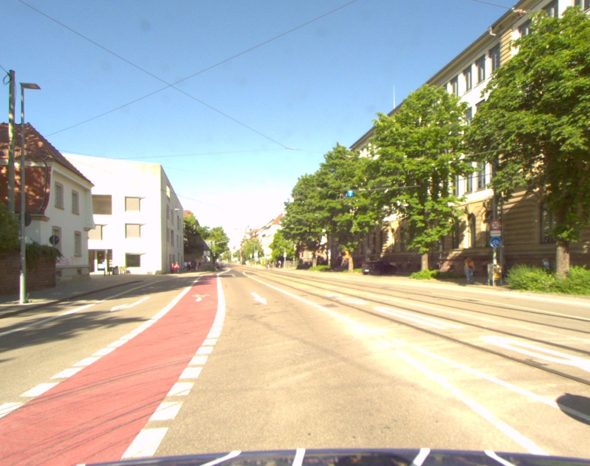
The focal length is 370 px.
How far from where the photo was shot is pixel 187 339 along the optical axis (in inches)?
321

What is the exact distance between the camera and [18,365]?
21.1 feet

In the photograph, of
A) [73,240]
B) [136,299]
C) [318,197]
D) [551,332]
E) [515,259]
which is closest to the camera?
[551,332]

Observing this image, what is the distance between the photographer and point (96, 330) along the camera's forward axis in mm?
9611

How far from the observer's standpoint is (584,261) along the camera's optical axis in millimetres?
21079

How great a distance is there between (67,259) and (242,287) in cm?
1396

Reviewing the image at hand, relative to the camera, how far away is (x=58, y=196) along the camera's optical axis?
2620 cm

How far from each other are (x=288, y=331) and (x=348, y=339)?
1732mm

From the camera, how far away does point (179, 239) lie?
66.2m

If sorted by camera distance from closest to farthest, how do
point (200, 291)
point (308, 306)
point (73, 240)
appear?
point (308, 306), point (200, 291), point (73, 240)

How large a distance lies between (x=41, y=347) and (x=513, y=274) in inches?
786

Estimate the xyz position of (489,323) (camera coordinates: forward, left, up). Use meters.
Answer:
(9.02, -4.91, -2.31)

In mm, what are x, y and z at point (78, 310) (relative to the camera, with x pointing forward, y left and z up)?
(13662, 8071, -2940)

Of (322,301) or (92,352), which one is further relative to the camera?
(322,301)

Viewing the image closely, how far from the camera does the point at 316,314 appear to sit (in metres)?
11.2

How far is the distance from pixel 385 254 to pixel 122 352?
42935 millimetres

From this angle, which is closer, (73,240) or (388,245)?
(73,240)

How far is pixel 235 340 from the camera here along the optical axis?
7932mm

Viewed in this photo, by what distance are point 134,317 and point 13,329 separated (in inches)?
121

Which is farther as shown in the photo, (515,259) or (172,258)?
(172,258)

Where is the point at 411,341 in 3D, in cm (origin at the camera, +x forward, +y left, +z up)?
(729, -238, -223)

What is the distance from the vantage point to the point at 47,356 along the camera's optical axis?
23.1ft

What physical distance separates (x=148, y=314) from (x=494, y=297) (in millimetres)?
13825
